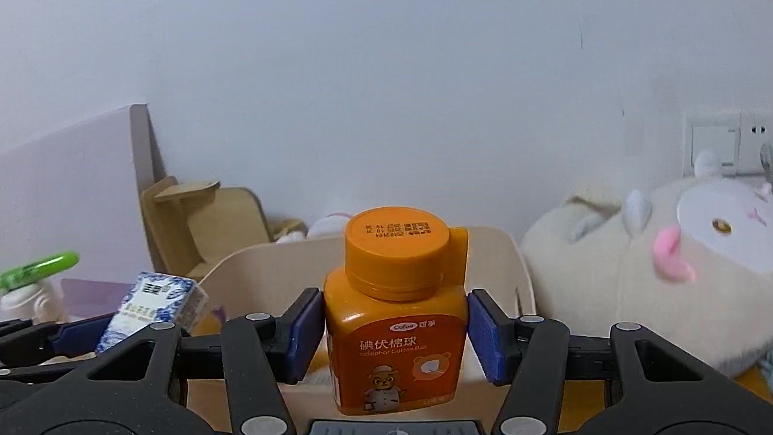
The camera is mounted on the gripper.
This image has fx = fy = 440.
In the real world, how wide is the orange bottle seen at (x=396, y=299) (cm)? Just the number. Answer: 4.3
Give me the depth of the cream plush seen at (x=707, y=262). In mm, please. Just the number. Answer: 263
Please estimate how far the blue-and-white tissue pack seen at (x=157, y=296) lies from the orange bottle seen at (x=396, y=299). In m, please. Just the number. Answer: 0.161
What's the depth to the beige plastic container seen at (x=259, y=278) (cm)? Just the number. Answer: 45.3
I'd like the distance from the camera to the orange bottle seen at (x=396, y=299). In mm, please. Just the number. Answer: 125
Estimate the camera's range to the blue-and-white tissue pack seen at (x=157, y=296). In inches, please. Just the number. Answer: 8.4
